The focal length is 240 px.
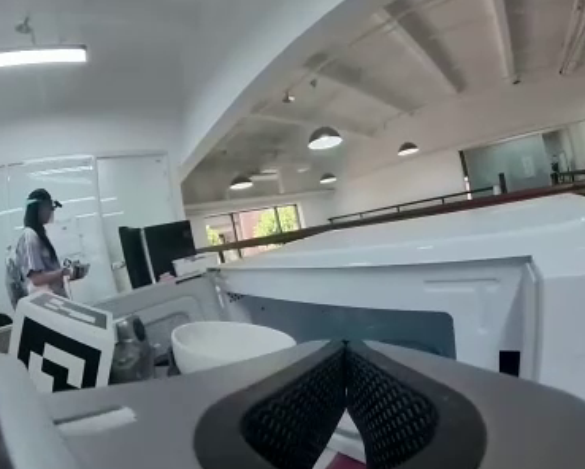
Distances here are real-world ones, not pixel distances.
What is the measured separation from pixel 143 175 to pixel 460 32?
549.1 cm

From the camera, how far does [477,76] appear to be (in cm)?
376.9

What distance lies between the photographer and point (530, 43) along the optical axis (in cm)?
228.7

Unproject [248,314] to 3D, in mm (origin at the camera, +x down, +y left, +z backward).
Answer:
(122, 70, -367)

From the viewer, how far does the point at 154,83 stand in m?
3.17

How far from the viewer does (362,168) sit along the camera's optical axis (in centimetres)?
629.1

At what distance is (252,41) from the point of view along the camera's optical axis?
1674 mm

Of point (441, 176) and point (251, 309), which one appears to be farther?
point (441, 176)

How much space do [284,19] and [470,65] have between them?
15.506 ft

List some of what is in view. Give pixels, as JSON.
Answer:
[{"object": "bowl", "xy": [230, 344]}]

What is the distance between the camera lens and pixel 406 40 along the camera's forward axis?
2820mm

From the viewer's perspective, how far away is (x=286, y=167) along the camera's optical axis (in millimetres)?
5871

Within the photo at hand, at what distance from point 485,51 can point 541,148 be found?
2.62 metres

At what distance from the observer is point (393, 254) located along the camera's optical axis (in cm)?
15.5

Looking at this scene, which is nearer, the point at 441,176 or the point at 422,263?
the point at 422,263

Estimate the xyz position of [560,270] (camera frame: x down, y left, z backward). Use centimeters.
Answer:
(1.7, -10.7, -6.0)

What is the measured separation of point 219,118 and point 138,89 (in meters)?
2.01

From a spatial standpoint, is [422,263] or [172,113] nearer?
[422,263]
